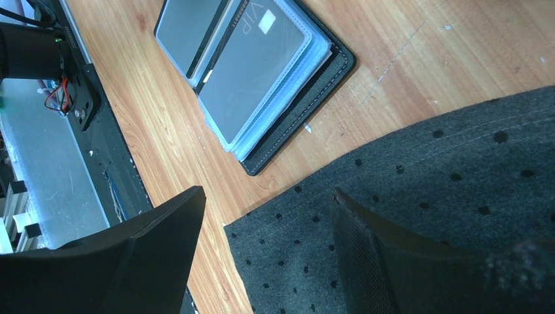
<question>How far to the side of the end effector does the card holder at [334, 72] lie (millimeters)?</question>
<answer>That's 37 millimetres to the right.</answer>
<question>From the tips of the fingers, how far forward along the approach axis is the card holder at [334, 72] (millimeters)?</question>
<answer>47 millimetres in the pointing direction.</answer>
